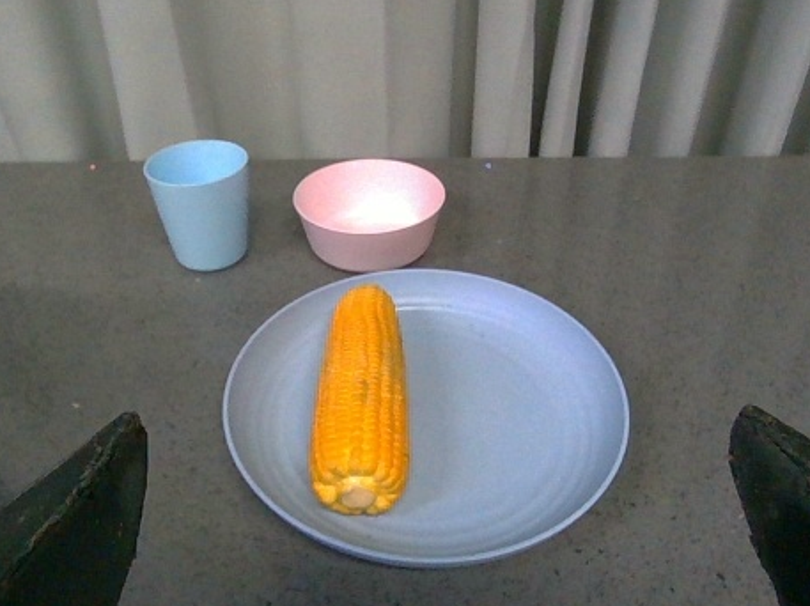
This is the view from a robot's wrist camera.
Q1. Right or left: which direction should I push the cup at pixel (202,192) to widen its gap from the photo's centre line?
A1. Left.

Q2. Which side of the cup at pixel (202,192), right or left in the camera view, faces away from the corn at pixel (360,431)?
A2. Left.

